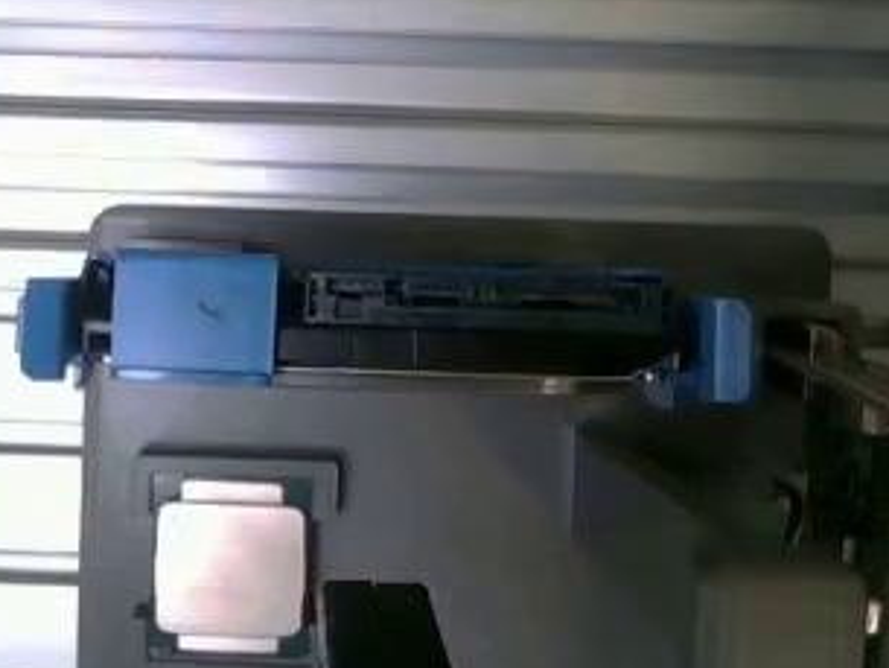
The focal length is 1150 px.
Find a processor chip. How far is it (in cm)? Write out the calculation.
Position in the image: (231, 576)
Opposite edges: (155, 577), (307, 577)
Apparent size = 307 - 155 = 152 px
Physical size ≈ 4.2 cm
Distance from the camera = focal length × physical size / apparent size = 1150 × 4.2 / 152 = 31.8 cm
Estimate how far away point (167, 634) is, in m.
0.325
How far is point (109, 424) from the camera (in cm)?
33.5
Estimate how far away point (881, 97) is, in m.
0.334
